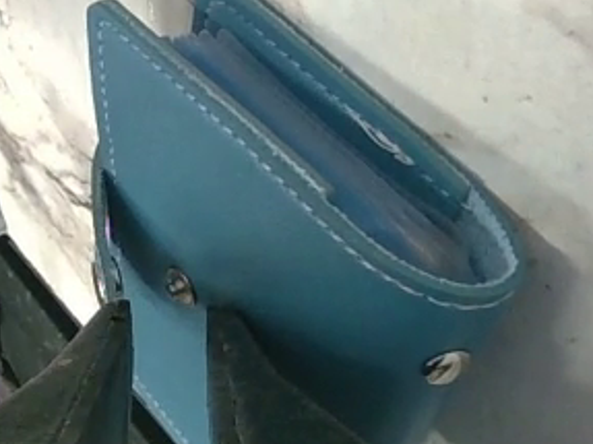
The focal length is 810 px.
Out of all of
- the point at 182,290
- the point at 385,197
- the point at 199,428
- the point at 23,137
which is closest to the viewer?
the point at 385,197

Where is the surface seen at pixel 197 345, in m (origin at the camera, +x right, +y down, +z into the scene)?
(-0.020, 0.025, 0.162)

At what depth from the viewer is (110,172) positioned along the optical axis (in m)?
0.157

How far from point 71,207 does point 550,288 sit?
16.9 cm

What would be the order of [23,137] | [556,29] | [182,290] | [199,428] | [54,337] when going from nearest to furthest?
[556,29], [182,290], [199,428], [23,137], [54,337]

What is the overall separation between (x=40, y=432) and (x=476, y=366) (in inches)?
2.64

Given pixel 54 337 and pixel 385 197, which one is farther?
pixel 54 337

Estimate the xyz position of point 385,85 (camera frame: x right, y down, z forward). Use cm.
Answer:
(1.2, -1.9, 11.5)

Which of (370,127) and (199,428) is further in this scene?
(199,428)

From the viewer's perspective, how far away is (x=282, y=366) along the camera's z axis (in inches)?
5.41

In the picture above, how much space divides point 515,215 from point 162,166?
59 millimetres

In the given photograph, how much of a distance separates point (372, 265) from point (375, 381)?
2.2 cm

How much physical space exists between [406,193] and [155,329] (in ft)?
0.272

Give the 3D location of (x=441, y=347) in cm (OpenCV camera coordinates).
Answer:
(1.8, 1.6, 10.5)

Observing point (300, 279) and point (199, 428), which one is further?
point (199, 428)

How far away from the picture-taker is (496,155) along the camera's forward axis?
0.105m

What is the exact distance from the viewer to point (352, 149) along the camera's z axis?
0.386ft

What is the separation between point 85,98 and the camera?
0.199 meters

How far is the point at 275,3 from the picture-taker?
0.125 m

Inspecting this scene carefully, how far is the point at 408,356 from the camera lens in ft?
0.356

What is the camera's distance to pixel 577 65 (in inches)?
3.57

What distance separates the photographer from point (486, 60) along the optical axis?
100 mm

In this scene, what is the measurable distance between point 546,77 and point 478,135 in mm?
13
